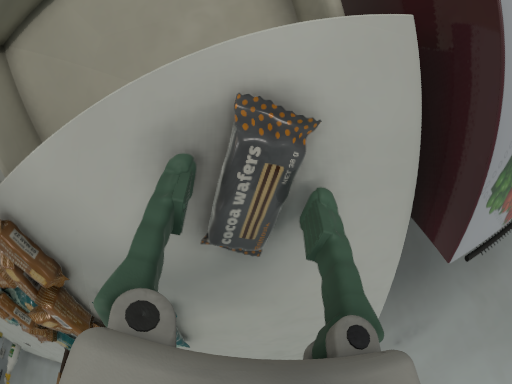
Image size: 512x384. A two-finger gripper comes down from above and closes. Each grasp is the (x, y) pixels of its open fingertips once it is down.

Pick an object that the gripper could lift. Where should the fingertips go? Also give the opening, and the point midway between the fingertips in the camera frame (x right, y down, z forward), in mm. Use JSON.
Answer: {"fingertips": [[203, 161], [296, 185]], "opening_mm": 64, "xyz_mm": [-2, -11, 144]}

